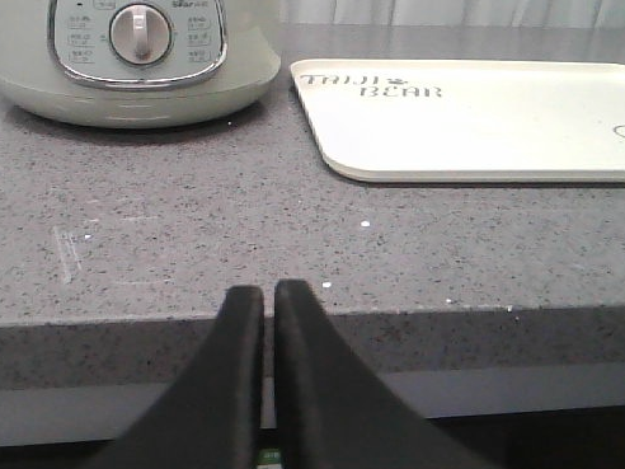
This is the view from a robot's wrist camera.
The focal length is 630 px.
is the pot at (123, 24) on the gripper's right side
No
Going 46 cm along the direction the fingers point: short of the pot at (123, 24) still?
No
